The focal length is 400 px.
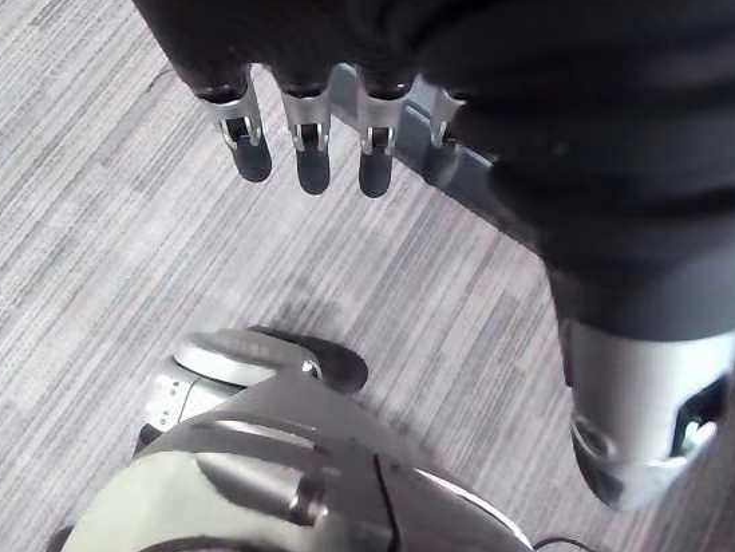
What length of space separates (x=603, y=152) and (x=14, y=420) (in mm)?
686

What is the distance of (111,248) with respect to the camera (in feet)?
1.814

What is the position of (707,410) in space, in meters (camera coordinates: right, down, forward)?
(0.067, 0.027, 0.082)

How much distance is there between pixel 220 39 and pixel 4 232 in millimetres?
632

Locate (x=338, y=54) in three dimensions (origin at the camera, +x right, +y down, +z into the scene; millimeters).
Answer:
(-7, -51, 95)

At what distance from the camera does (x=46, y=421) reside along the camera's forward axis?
50.9 cm

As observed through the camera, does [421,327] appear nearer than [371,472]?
No

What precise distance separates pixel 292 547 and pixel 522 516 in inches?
23.37

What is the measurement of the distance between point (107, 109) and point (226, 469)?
0.625 m

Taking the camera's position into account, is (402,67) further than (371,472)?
No

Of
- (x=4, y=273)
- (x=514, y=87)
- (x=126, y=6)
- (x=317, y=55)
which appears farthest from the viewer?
(x=126, y=6)

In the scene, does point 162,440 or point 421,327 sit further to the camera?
point 421,327

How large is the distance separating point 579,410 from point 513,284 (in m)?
0.565

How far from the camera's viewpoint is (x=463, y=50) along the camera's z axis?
62 mm

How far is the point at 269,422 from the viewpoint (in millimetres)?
167

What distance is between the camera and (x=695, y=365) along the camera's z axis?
0.075 meters

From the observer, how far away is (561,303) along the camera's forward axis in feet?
0.275

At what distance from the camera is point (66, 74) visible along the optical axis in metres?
0.571

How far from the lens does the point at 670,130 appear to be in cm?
5.4

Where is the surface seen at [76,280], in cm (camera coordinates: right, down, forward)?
(-39.2, 0.6, 53.9)

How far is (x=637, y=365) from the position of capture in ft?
0.257

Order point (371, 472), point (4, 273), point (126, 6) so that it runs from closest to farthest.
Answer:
point (371, 472) → point (4, 273) → point (126, 6)
